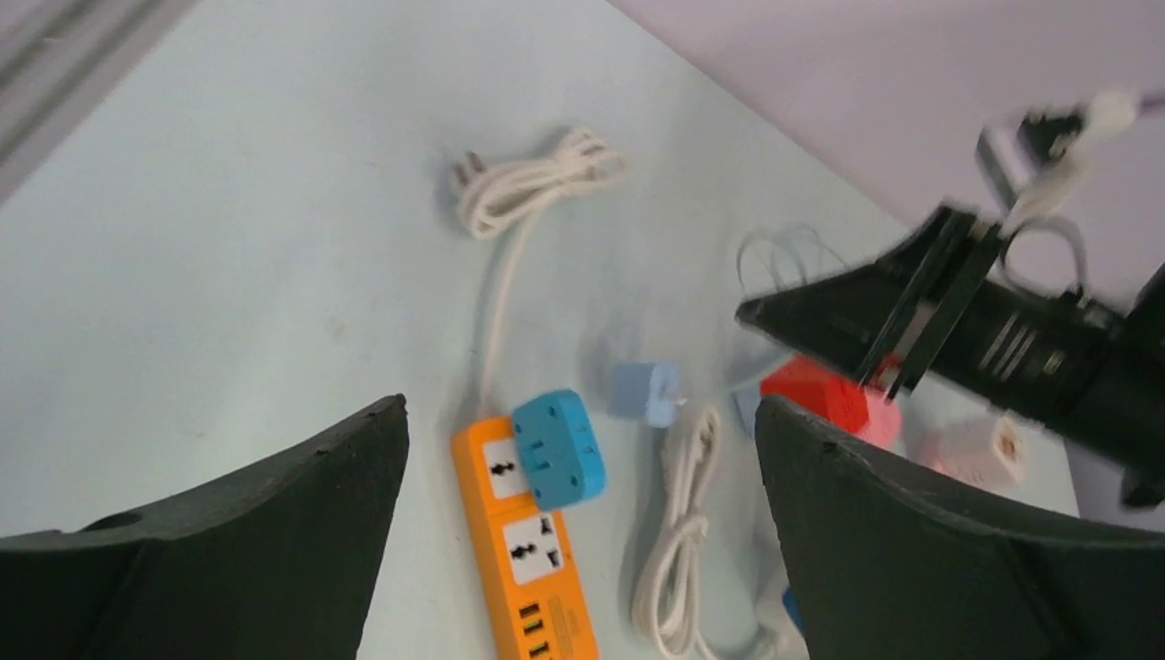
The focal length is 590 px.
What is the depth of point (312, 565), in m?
0.097
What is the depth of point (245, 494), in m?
0.084
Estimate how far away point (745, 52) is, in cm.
65.2
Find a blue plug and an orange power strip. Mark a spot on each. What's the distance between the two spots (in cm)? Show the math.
Blue plug: at (559, 457), depth ≈ 33.1 cm
Orange power strip: at (536, 601), depth ≈ 34.0 cm
Difference in the image plane ≈ 8.7 cm
Depth difference = 34.0 - 33.1 = 0.9 cm
Straight-line distance = √(difference in the image plane² + depth difference²) = √(8.7² + 0.9²) = 8.7 cm
